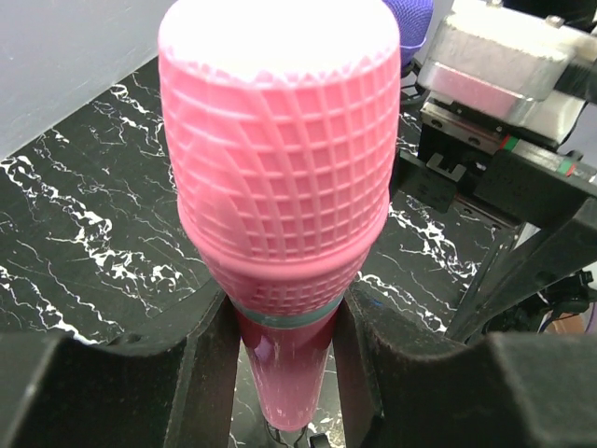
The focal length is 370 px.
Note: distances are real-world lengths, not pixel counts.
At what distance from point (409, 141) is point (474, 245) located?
0.734ft

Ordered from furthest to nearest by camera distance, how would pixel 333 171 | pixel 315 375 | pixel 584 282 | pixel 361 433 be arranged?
pixel 584 282 → pixel 315 375 → pixel 361 433 → pixel 333 171

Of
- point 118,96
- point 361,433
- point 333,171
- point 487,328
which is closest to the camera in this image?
point 333,171

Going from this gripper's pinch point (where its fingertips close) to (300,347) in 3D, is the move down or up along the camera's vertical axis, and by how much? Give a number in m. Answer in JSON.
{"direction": "down", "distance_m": 0.019}

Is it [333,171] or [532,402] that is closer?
[532,402]

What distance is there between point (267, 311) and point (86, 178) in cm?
59.1

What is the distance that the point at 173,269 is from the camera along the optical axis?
20.93 inches

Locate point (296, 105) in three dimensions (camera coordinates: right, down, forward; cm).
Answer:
(0.1, -1.7, 5.0)

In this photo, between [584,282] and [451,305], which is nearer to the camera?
[584,282]

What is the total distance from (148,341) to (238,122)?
0.152 feet

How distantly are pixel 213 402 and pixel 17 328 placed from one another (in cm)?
52.9

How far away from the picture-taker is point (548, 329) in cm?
55.8

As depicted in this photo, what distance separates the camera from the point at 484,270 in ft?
1.94

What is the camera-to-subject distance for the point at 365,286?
556mm

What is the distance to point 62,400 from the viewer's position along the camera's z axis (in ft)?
0.11

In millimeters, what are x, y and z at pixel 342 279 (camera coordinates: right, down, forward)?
(11, 12, 81)

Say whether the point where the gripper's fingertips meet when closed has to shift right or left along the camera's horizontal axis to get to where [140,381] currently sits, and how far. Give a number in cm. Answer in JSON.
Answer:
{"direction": "left", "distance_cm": 1.8}

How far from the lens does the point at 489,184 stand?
0.613 feet

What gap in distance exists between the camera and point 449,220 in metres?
0.62

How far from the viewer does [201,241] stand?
72 millimetres

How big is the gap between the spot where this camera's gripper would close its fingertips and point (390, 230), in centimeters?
48.3

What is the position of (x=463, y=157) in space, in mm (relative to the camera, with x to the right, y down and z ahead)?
(98, -40, 207)

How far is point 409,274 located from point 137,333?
21.39 inches

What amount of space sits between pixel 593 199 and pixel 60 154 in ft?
2.21

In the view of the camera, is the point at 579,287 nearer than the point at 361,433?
No

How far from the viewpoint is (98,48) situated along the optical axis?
599mm

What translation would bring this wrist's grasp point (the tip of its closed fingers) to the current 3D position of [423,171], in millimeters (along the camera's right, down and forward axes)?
(82, -52, 73)
